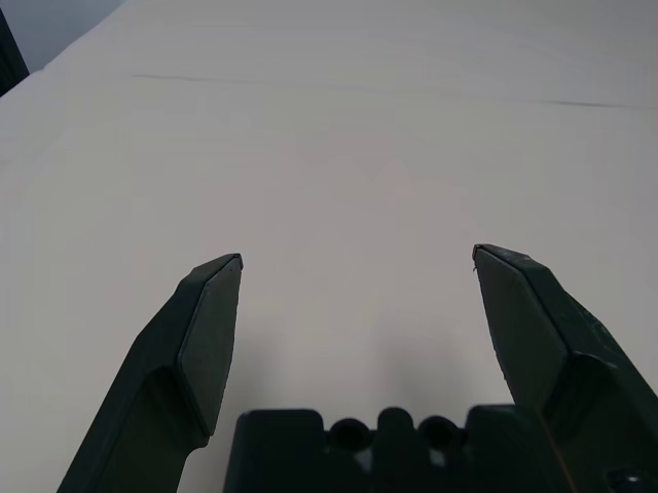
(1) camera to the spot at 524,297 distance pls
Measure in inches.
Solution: 3.7 in
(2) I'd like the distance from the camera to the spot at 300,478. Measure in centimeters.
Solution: 5.7 cm
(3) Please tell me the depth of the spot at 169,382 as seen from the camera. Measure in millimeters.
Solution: 79 mm
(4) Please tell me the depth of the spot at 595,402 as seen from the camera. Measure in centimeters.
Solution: 7.3 cm
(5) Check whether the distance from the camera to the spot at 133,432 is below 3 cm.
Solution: No
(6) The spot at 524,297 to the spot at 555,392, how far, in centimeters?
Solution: 2.2 cm
